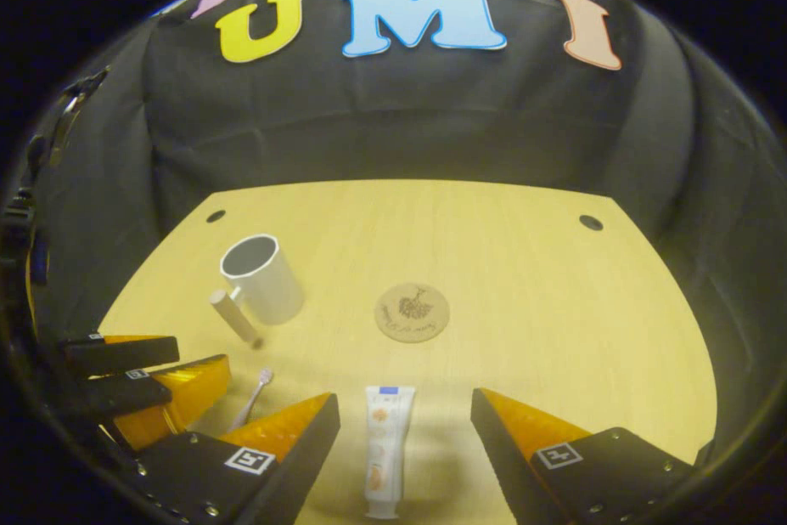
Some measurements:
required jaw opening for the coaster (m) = 0.088
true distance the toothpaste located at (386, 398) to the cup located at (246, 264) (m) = 0.247
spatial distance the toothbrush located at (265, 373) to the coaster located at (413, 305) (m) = 0.198
